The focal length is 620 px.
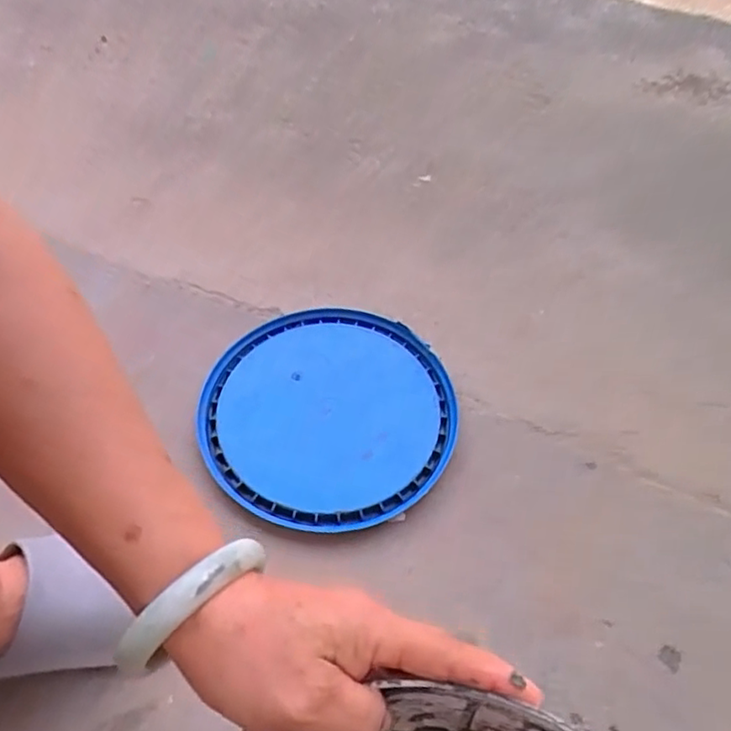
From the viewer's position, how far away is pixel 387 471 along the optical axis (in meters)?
0.603

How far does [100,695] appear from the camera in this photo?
0.494m

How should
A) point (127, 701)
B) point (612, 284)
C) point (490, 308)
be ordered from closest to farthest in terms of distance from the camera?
point (127, 701)
point (490, 308)
point (612, 284)

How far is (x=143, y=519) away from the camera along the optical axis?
0.262m

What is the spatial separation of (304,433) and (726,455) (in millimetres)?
440

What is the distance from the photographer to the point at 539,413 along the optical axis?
0.670 meters

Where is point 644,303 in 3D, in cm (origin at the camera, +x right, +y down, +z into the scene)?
(38.5, -8.5, 85.6)

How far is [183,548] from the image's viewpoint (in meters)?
0.263

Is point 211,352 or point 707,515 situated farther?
point 211,352

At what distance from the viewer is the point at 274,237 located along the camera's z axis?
2.897ft

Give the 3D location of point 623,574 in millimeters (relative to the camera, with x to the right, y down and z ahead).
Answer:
(235, 190, 564)

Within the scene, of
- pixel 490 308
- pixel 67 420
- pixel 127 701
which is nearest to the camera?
pixel 67 420

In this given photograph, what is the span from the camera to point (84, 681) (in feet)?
1.646

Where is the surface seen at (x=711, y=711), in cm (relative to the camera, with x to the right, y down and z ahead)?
(27.8, 27.8, 49.9)

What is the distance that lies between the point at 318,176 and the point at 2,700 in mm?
847

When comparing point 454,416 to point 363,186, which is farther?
point 363,186

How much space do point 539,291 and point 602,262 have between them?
0.136m

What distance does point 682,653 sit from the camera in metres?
0.523

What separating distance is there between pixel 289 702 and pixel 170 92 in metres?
1.157

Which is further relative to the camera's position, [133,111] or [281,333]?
[133,111]

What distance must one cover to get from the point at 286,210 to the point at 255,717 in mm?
791

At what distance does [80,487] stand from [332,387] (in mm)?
405

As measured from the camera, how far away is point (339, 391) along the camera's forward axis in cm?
65.3
